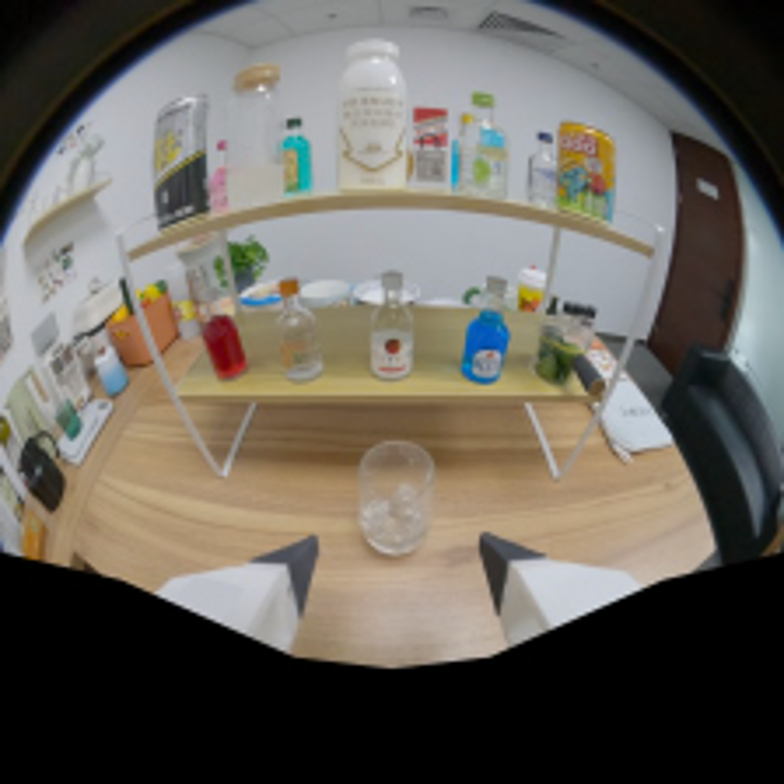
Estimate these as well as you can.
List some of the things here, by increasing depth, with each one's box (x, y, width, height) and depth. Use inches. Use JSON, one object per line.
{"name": "clear glass bottle", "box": [472, 91, 36, 109], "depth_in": 6.1}
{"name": "clear glass bottle", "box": [528, 133, 28, 77], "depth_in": 8.8}
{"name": "teal bottle", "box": [284, 119, 28, 77], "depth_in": 9.1}
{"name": "clear glass bottle", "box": [371, 273, 42, 109], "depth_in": 9.9}
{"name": "clear glass bottle", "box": [276, 276, 46, 106], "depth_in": 10.0}
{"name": "blue liquid bottle", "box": [462, 276, 49, 109], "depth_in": 10.1}
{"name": "red liquid bottle", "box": [189, 266, 59, 116], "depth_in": 10.3}
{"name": "glass jar", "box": [532, 315, 52, 70], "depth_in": 10.7}
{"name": "clear drinking glass", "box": [360, 441, 74, 115], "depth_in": 11.8}
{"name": "two-tier wooden shelf rack", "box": [116, 192, 549, 288], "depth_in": 14.2}
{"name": "green potted plant", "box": [214, 234, 56, 56], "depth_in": 49.3}

